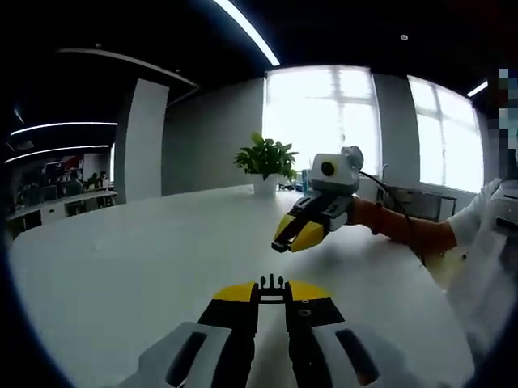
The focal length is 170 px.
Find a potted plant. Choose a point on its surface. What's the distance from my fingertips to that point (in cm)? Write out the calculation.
Where the fingertips would meet: pixel (263, 268), depth ≈ 12.4 cm
Potted plant: pixel (267, 161), depth ≈ 90.6 cm
Forward = object depth − fingertip depth = 90.6 − 12.4 = 78.2 cm
Right of the fingertips ≈ 0.7 cm
Down from the fingertips ≈ -27.3 cm
Total distance = √(forward² + right² + down²) = √(78.2² + 0.7² + (-27.3)²) = 82.8 cm
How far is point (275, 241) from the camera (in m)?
0.22
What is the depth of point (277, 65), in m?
2.09
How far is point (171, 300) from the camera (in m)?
0.15
